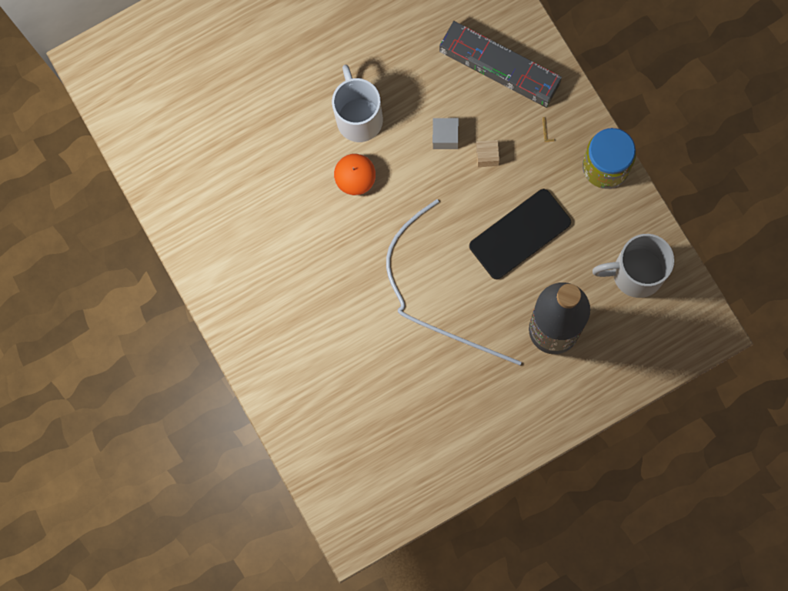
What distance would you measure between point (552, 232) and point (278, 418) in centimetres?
49.9

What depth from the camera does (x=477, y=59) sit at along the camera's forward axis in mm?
2376

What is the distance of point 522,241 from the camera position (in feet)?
7.715

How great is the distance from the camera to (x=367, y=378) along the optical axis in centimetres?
233.2

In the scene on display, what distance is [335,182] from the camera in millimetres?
2351

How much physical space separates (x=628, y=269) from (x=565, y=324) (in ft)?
0.870

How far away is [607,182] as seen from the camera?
232.6cm

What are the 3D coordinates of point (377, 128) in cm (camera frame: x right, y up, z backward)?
(-2.5, 25.4, -237.3)

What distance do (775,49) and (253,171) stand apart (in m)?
1.297

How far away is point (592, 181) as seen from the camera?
7.714 feet

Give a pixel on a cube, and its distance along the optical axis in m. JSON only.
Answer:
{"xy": [445, 133], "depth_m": 2.353}

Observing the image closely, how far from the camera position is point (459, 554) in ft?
9.898

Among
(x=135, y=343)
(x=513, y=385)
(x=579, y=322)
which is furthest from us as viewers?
(x=135, y=343)

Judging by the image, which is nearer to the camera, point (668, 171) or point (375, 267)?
point (375, 267)

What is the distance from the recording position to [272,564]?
3026mm

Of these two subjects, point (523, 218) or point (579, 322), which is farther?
point (523, 218)

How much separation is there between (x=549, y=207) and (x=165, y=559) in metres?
1.160

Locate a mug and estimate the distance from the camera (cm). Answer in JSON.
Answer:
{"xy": [640, 265], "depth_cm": 234.3}

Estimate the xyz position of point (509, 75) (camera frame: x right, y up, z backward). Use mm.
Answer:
(175, 336, -2370)
